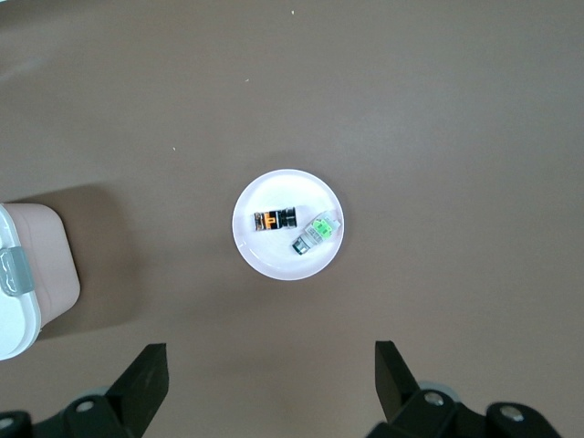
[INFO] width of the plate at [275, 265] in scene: 18.5 cm
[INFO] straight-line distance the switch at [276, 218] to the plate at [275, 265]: 8.4 cm
